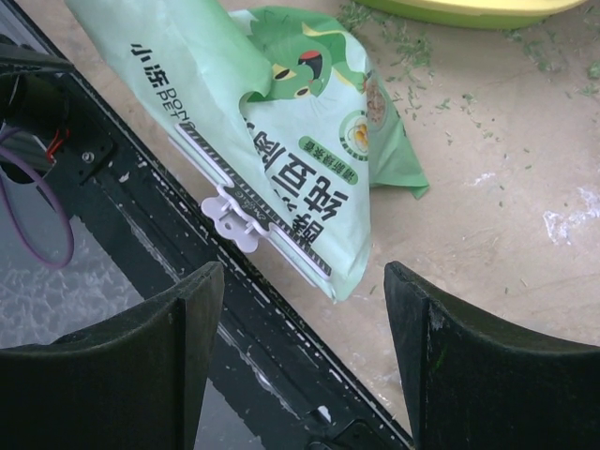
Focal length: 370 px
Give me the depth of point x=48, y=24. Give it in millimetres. 478
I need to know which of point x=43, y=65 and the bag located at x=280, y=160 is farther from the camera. bag located at x=280, y=160
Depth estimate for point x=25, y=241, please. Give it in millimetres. 460
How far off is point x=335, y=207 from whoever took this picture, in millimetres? 278
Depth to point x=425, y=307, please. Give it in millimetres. 100
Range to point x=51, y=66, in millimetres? 229
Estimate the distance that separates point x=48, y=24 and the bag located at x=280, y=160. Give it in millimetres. 428
